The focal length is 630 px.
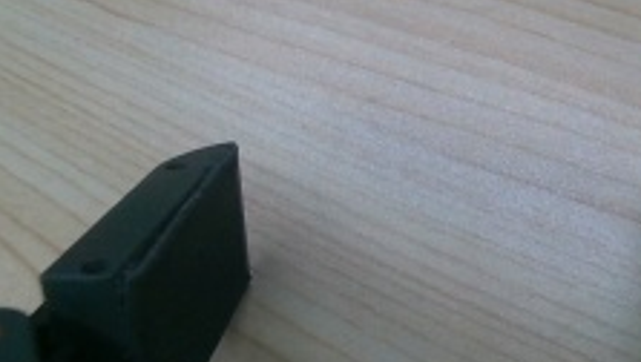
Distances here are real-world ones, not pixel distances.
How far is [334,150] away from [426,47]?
0.096 ft

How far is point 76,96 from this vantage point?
0.424ft

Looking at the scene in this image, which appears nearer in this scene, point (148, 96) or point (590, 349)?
point (590, 349)

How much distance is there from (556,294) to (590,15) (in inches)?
2.36

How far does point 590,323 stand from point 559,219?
18 mm

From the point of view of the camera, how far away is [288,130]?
0.392 ft

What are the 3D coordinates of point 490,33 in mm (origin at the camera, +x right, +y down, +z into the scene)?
(35, -30, 123)

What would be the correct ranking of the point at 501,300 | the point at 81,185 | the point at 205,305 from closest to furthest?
the point at 205,305 → the point at 501,300 → the point at 81,185

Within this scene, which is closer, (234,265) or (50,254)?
(234,265)

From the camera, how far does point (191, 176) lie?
0.265 feet

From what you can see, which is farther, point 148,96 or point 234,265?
point 148,96

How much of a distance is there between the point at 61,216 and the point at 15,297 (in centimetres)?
1.5

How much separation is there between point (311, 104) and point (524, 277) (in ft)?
0.17

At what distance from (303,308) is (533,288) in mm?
38

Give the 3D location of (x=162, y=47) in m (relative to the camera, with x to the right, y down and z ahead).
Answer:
(-0.032, -0.027, 0.132)

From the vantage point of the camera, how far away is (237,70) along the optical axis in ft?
0.42

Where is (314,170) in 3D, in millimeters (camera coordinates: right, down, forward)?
(-1, -2, 115)

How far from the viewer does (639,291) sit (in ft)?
0.32

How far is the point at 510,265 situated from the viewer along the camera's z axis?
0.10 metres

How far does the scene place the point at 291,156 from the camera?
11.7 cm

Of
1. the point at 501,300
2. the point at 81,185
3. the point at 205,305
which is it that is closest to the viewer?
the point at 205,305

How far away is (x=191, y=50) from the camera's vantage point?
0.429 feet

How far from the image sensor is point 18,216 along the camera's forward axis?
0.392 ft
